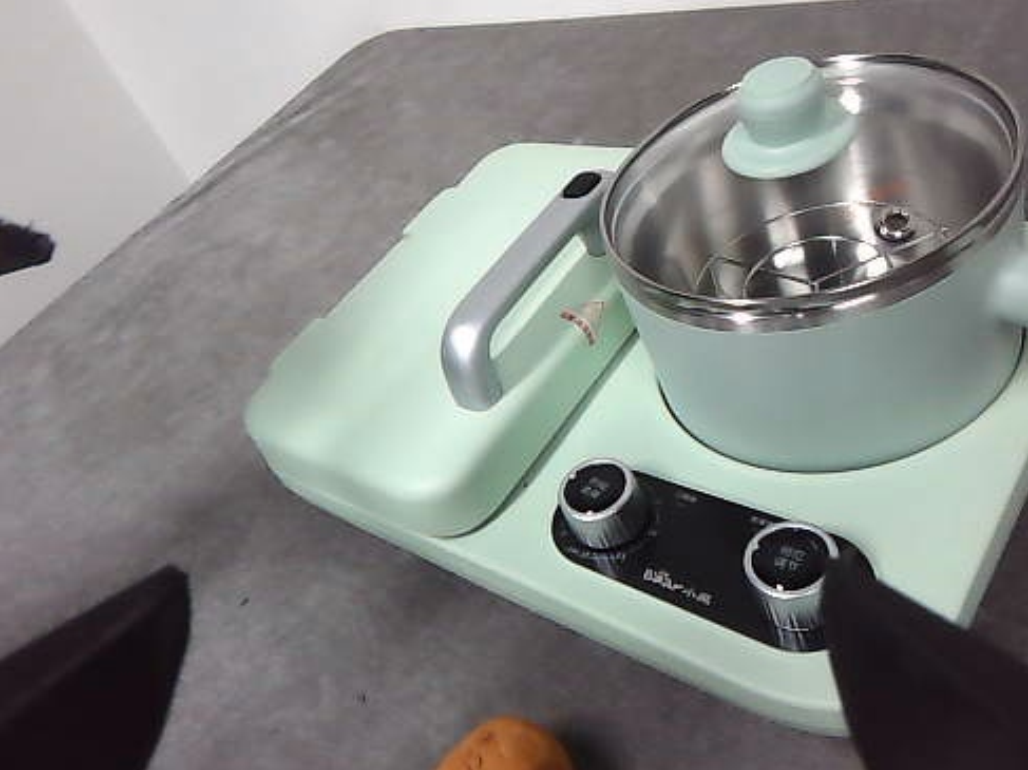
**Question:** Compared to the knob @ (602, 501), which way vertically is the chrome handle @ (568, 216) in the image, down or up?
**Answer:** up

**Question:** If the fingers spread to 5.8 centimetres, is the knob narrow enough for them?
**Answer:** Yes.

